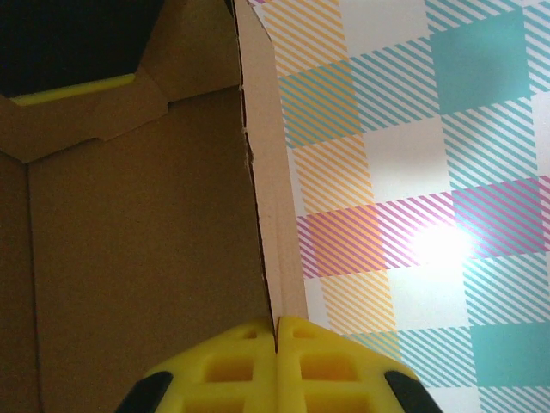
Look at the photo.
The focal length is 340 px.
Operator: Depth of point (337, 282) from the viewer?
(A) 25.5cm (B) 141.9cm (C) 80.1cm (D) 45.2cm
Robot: D
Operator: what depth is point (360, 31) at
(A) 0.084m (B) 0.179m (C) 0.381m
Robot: C
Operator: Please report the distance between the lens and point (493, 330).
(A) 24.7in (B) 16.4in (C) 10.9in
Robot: B
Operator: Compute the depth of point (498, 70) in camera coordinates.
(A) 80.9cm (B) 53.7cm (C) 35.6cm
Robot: C
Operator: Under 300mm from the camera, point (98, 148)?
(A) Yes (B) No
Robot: A
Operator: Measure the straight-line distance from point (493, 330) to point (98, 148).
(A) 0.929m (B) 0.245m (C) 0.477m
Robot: C
